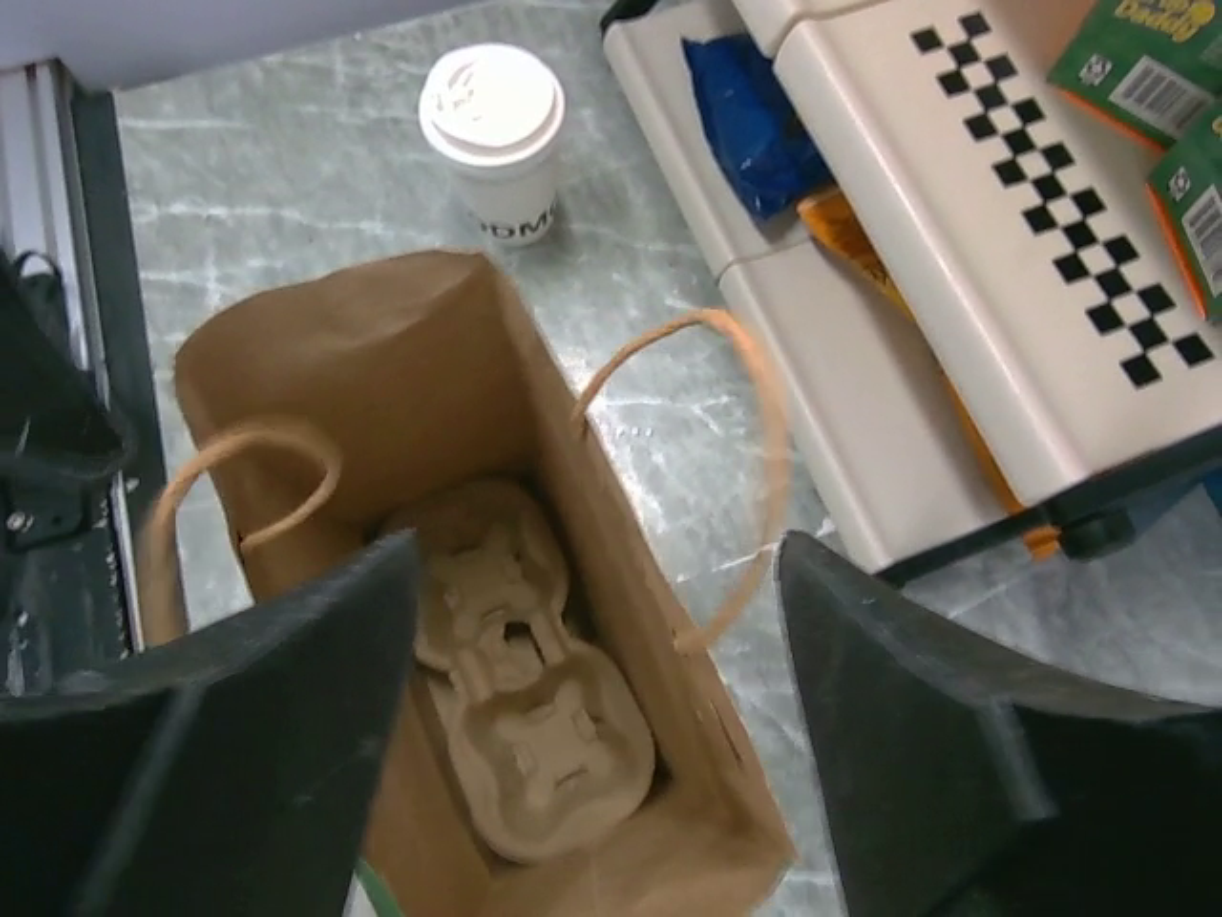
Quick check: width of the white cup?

8 centimeters

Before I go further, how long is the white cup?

12 centimeters

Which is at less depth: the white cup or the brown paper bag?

the brown paper bag

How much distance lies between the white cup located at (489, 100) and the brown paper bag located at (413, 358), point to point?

23 centimeters

